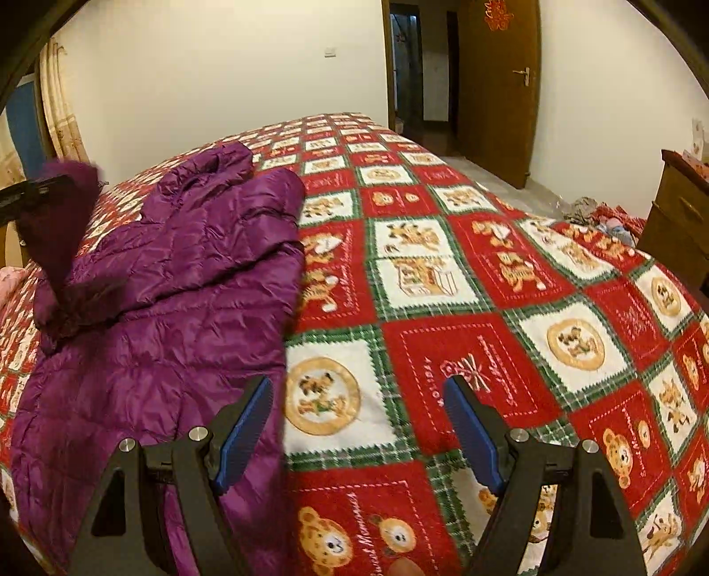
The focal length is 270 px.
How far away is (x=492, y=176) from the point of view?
1962 mm

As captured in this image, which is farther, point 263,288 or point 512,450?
point 263,288

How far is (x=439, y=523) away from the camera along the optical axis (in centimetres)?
10.4

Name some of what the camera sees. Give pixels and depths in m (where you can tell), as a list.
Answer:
- bedspread [443, 275]: 0.229 m
- blurred purple sleeve [67, 222]

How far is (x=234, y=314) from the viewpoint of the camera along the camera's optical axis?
199 mm

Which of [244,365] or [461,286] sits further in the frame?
[461,286]

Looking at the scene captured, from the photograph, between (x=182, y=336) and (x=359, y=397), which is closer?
(x=359, y=397)

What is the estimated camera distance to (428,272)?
232 millimetres

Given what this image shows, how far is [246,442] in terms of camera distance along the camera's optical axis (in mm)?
77

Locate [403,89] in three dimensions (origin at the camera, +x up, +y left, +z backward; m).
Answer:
(2.815, -0.594, -2.699)

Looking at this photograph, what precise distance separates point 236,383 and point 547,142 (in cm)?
222.2

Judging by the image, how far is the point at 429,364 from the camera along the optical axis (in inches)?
6.76

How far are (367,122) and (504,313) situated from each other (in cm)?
92.5

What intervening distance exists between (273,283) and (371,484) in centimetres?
16.3

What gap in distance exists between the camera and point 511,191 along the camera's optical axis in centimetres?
172.8

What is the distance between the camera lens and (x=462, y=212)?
1.011 ft

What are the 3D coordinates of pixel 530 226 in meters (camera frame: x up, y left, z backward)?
(0.099, -0.218, -0.284)

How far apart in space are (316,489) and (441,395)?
9.3cm
